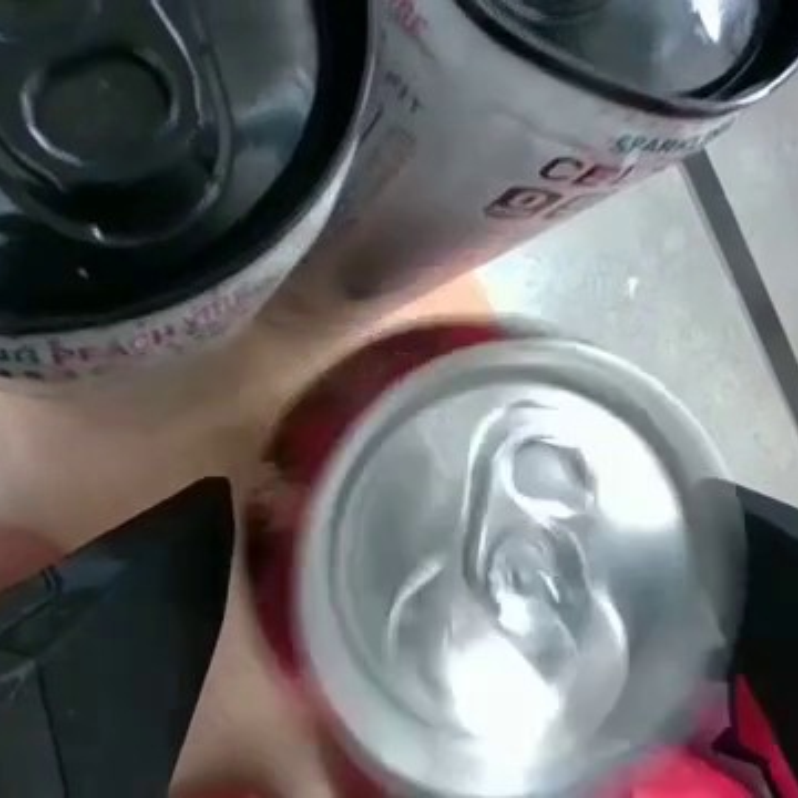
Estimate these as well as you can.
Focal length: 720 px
What about the red can at (508, 553), within 2 inches of the jaw tips?
(A) Yes (B) No
=> A
